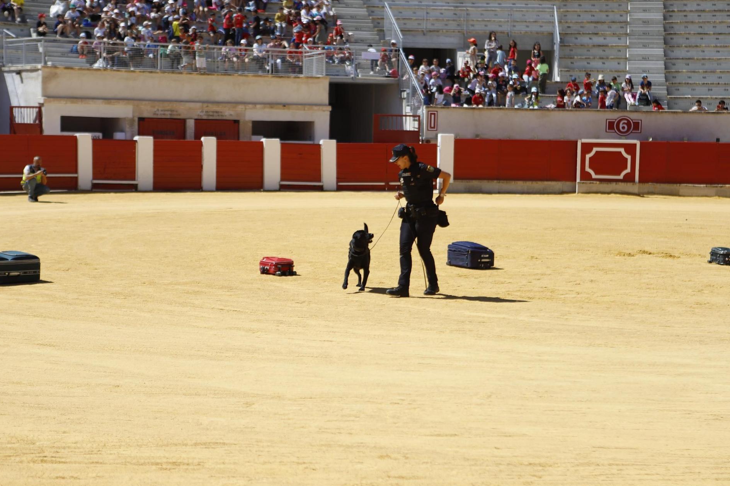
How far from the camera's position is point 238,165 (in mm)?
29555

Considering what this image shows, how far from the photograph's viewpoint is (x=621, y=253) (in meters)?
15.7

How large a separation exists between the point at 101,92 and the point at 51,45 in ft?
6.77

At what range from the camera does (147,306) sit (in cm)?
1016

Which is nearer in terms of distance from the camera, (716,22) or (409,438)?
(409,438)

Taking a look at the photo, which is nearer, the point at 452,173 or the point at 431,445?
the point at 431,445

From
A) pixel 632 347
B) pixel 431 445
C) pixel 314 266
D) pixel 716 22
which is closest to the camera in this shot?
pixel 431 445

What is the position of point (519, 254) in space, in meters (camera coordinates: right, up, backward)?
(2.49, -0.19, -15.42)

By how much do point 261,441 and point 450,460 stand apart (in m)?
1.03

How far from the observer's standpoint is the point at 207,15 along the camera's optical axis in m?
34.7

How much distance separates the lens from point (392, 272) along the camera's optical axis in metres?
13.3

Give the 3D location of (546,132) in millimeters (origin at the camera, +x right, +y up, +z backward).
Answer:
(6387, 3881, -33859)

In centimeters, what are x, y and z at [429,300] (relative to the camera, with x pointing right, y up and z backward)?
(74, -66, -1090)

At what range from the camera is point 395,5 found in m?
38.8

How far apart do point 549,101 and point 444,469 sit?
1249 inches

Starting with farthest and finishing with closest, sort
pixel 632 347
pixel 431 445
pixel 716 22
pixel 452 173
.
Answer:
1. pixel 716 22
2. pixel 452 173
3. pixel 632 347
4. pixel 431 445

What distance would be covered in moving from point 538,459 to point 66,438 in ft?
8.27

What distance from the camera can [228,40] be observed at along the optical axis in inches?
1333

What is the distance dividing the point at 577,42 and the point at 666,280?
2734cm

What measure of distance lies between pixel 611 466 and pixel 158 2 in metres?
31.8

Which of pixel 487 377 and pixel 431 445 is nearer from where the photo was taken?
pixel 431 445

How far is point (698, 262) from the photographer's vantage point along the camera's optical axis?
14.8m

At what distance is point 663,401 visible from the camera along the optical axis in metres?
6.33
